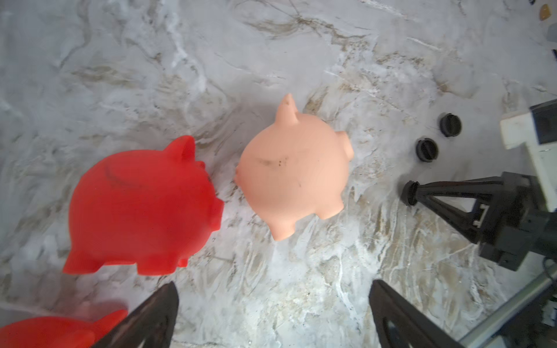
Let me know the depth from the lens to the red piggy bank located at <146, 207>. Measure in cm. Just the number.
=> 14
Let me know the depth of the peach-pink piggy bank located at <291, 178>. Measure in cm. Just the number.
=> 17
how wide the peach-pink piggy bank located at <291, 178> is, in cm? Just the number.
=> 11
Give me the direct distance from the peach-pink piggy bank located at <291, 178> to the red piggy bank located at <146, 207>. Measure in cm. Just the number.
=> 11
